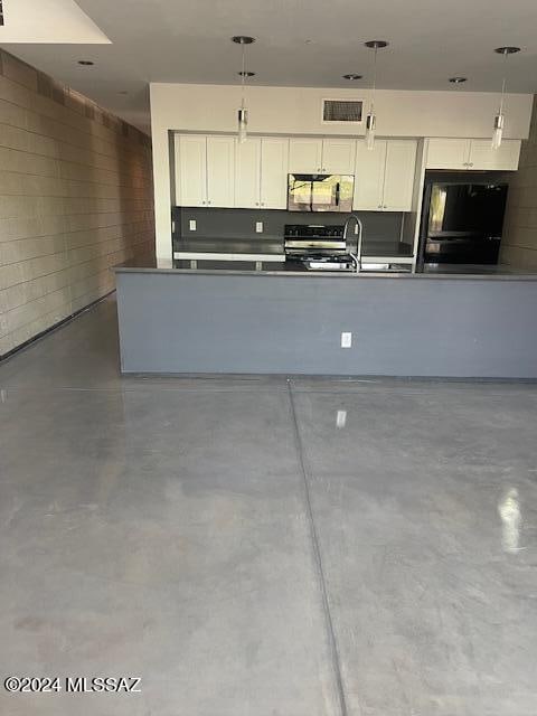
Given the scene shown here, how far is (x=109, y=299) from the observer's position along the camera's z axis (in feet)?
25.4

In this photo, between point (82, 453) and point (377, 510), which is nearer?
point (377, 510)

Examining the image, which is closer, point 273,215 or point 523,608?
point 523,608

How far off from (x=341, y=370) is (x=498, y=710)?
3.04 metres

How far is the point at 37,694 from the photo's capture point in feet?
5.24

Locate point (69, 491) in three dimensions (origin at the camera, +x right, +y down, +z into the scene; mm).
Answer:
(-1008, 679, 2695)

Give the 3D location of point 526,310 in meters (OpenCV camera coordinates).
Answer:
(2.12, -0.39, 4.36)

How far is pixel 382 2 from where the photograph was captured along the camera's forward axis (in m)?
3.20

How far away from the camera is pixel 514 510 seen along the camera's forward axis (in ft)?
8.49

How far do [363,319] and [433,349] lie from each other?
649mm

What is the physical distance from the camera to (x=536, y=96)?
5.69 meters

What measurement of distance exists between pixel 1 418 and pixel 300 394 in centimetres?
211

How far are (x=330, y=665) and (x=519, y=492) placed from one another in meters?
1.54

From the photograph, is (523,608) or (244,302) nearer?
(523,608)

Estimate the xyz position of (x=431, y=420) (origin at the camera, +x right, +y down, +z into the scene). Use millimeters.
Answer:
(1125, 429, 3670)

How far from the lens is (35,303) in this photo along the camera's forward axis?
5453 mm

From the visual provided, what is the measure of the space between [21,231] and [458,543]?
4653 mm

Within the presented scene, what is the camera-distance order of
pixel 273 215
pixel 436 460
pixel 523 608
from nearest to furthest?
1. pixel 523 608
2. pixel 436 460
3. pixel 273 215

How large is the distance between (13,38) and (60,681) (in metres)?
4.46

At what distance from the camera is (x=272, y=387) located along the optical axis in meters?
4.23

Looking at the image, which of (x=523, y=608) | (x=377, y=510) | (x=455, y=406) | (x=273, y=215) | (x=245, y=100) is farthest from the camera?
(x=273, y=215)

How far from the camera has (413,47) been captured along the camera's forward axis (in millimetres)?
4055

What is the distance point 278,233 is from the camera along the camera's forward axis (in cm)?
670
